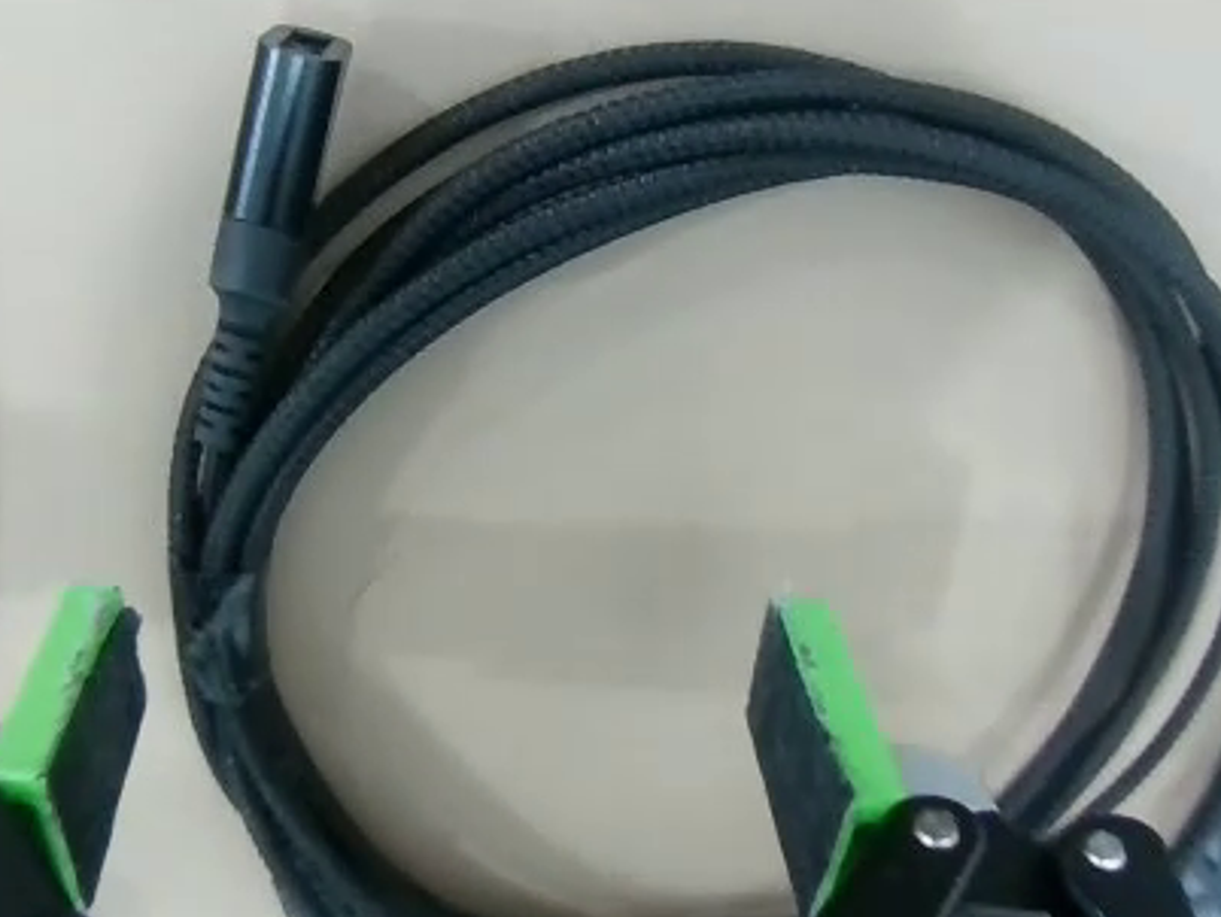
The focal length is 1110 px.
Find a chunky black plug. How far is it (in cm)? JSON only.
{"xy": [296, 65], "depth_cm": 11.7}
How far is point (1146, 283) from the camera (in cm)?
14.3
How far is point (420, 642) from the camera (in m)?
0.160
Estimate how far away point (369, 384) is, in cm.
13.7
